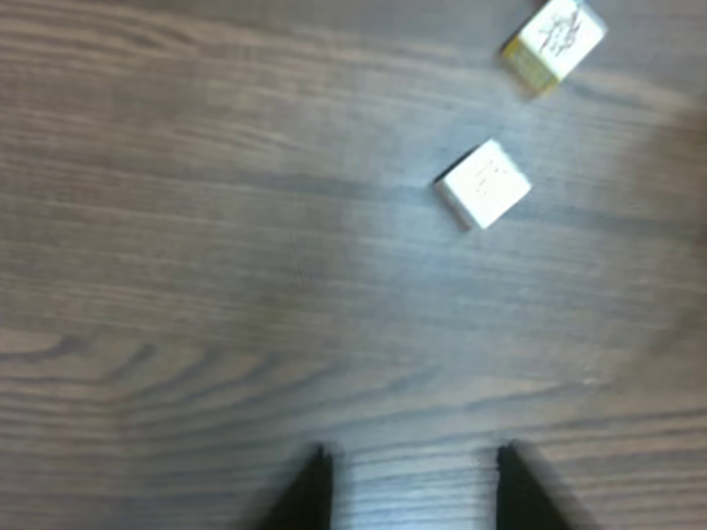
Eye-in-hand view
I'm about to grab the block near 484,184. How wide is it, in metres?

Probably around 0.033 metres.

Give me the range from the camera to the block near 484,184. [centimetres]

I'd say 26.6 centimetres.

